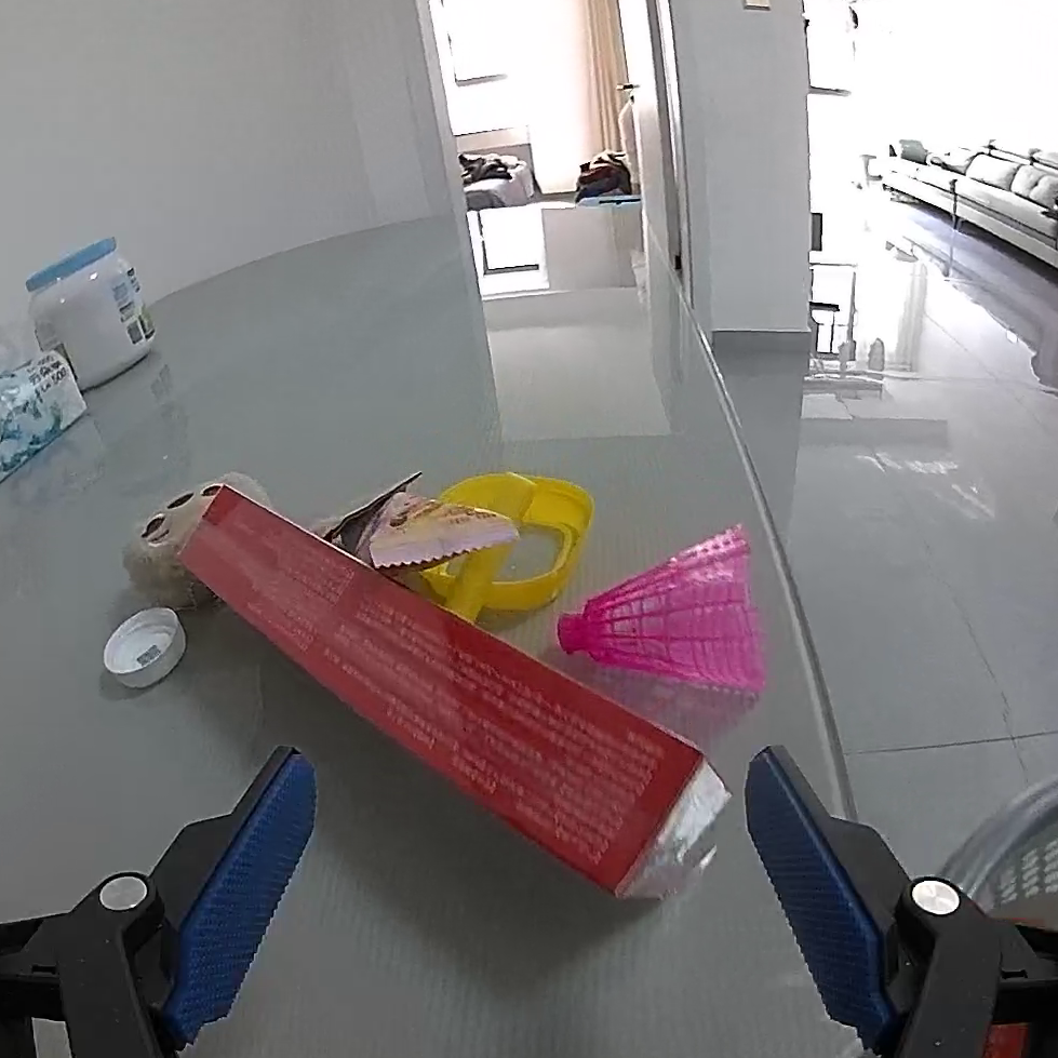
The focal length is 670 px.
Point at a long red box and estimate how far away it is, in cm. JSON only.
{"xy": [452, 685], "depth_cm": 15.6}
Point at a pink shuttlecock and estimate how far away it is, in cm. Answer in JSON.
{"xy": [684, 615], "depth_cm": 20.0}
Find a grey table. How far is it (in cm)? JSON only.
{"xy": [419, 999], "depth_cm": 15.4}
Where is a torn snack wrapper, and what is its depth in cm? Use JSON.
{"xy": [436, 529], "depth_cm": 18.7}
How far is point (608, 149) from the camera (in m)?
4.585
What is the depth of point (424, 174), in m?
1.878
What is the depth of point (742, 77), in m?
1.527
